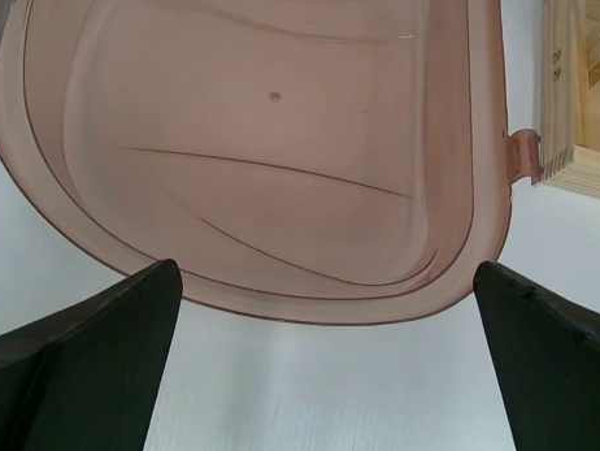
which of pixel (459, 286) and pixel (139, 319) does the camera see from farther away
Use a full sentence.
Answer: Between pixel (459, 286) and pixel (139, 319), the one lying at greater depth is pixel (459, 286).
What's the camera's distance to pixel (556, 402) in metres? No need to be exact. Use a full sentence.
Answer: Pixel (556, 402) has a depth from the camera of 0.10 m.
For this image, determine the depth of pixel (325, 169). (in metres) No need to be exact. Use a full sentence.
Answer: From where the picture was taken, pixel (325, 169) is about 0.43 m away.
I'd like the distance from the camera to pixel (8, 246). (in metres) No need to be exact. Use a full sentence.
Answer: Pixel (8, 246) lies at roughly 0.38 m from the camera.
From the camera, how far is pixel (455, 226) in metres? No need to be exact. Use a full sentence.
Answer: The z-distance from the camera to pixel (455, 226) is 0.35 m.
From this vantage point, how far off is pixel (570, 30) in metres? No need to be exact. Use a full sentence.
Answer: Along the camera's viewing axis, pixel (570, 30) is 0.46 m out.
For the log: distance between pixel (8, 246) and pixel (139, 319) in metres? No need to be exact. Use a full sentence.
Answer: distance from pixel (8, 246) to pixel (139, 319) is roughly 0.31 m
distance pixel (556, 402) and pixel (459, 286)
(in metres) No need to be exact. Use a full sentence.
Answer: Pixel (459, 286) lies at a distance from pixel (556, 402) of about 0.21 m.
